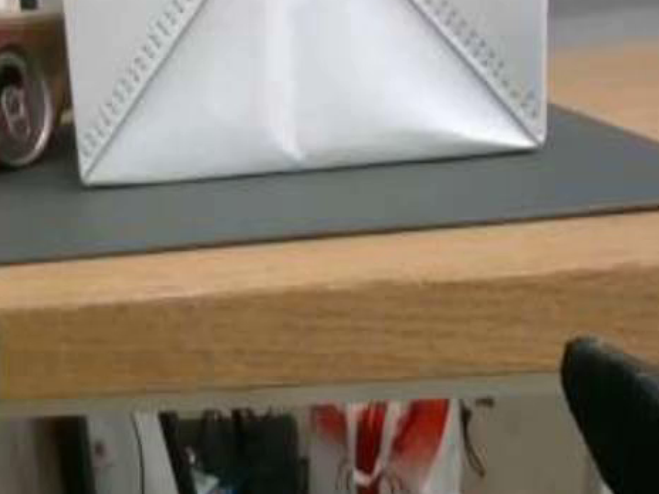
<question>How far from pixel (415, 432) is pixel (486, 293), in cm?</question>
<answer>My estimate is 121.0 cm.</answer>
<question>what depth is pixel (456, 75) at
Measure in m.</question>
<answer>It's 0.292 m away.</answer>
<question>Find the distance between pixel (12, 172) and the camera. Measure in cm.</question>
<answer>37.1 cm or so.</answer>
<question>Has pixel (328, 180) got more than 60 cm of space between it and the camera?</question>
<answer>No</answer>
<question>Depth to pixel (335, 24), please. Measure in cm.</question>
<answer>The depth is 29.2 cm.</answer>
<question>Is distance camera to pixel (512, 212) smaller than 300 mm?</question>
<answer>Yes</answer>
